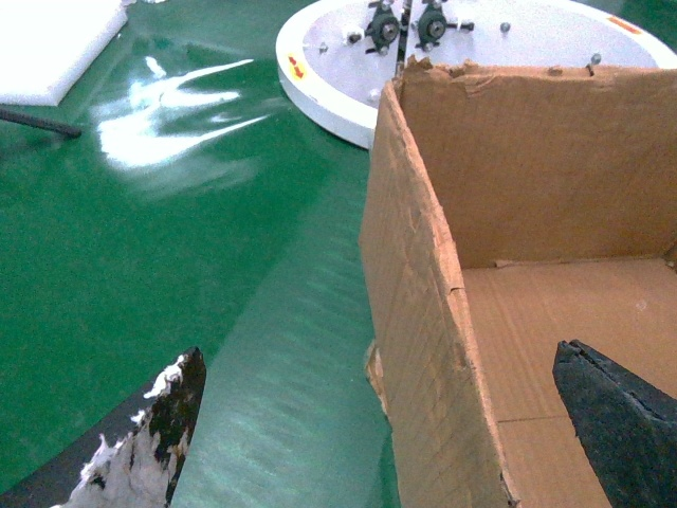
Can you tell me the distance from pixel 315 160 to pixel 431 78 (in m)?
0.283

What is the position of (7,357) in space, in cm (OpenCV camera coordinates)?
(-27.9, 7.7, 34.7)

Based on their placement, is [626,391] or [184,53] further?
[184,53]

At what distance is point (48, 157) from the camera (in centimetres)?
52.0

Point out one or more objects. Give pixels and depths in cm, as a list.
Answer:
- green conveyor (158, 266): 41.6 cm

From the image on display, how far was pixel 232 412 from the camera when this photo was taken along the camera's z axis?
32.4 centimetres

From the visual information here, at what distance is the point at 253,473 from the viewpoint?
0.972 feet

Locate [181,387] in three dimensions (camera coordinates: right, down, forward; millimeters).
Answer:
(-34, 25, 86)

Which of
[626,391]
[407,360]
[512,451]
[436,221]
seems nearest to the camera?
[626,391]

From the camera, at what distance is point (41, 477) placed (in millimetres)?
63

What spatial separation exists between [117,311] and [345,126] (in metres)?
0.337

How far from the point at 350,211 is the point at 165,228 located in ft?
0.649

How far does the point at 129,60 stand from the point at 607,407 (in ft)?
2.645

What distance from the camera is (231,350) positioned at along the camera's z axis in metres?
0.358

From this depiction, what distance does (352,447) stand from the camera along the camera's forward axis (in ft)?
1.017

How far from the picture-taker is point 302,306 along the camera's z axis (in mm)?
389

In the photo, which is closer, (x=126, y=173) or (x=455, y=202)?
(x=455, y=202)

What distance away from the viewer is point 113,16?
735 millimetres
